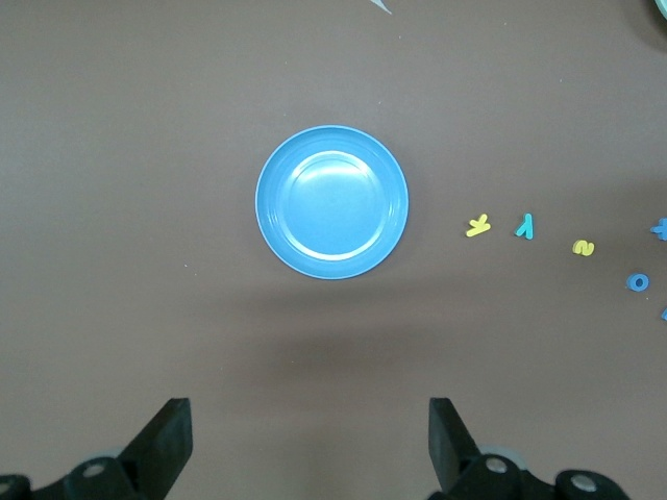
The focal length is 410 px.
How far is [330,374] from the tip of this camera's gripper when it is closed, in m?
0.429

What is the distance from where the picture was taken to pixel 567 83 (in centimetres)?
52.0

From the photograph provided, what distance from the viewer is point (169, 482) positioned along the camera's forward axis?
0.129 metres

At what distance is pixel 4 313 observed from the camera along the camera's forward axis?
570 mm

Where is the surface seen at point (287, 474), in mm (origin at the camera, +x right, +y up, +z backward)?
(-74, -330, -602)

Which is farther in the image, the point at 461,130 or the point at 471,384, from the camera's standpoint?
the point at 471,384

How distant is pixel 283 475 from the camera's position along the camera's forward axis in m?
0.602

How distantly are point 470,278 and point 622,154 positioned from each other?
0.258 m

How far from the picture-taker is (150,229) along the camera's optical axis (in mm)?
551

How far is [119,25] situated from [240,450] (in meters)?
0.607

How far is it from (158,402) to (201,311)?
0.507 feet

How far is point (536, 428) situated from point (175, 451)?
60.1cm

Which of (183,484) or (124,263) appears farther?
(183,484)

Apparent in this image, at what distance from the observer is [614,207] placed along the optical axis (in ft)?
1.778

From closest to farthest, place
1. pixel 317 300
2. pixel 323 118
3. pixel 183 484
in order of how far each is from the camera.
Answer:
pixel 323 118 → pixel 317 300 → pixel 183 484

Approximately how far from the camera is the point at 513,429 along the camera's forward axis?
1.930 ft

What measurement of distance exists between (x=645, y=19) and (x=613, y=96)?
9.6 centimetres

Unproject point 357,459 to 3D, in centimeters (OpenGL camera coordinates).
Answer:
(3.2, -30.5, -59.7)

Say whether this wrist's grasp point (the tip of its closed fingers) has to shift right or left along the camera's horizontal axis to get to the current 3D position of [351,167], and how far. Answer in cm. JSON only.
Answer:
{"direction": "right", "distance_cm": 3.0}

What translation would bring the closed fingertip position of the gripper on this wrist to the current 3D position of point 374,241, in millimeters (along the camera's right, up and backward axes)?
(61, 80, -376)

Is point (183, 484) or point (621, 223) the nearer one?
point (621, 223)

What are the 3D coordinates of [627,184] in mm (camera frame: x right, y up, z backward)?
(391, 94, -537)

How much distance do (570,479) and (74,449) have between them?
716 millimetres

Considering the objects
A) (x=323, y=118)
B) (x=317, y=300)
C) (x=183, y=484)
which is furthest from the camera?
(x=183, y=484)

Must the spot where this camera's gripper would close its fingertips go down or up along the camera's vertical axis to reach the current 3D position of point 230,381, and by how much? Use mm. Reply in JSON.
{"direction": "down", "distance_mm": 122}

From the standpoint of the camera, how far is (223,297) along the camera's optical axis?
1.850ft

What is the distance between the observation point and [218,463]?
601 millimetres
